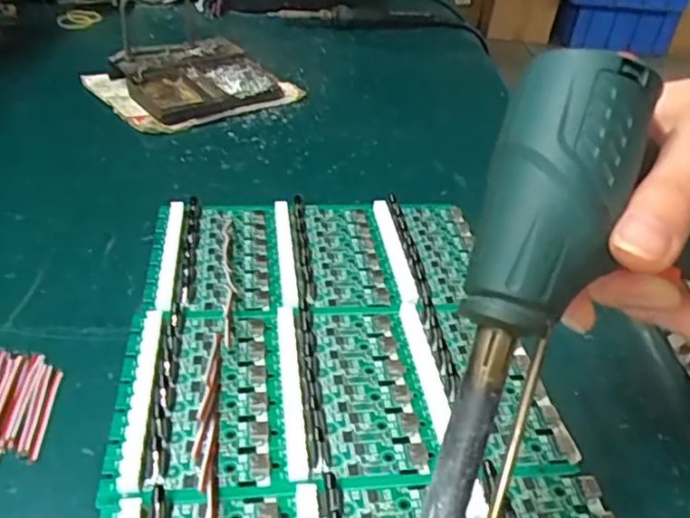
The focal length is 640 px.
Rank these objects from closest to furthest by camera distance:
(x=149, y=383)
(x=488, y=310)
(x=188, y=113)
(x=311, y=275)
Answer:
(x=488, y=310) → (x=149, y=383) → (x=311, y=275) → (x=188, y=113)

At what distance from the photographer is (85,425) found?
26.6cm

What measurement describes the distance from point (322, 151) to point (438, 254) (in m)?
0.148

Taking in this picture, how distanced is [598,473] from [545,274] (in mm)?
124

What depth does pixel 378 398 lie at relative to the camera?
284mm

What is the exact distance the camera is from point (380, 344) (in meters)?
0.312

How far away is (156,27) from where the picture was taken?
2.253 feet

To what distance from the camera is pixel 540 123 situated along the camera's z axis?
19.0cm

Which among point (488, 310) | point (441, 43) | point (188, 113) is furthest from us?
point (441, 43)

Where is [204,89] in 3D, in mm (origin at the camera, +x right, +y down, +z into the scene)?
(-117, -141, 530)

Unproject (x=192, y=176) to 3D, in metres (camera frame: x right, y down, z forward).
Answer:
(-0.105, -0.057, 0.437)

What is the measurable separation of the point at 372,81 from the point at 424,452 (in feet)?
1.375

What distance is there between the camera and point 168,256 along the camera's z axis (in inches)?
13.77

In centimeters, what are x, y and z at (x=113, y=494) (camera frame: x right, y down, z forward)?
(-8.6, 8.7, 23.7)

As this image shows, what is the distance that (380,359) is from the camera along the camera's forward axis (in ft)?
0.998

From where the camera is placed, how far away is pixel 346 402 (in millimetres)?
281

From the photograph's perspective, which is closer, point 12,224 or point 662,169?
point 662,169

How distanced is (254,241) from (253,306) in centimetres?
5.7

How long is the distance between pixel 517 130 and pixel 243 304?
18.1cm

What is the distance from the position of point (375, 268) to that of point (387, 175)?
0.122m

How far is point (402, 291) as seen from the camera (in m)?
0.342

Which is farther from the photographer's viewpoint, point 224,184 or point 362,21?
point 362,21
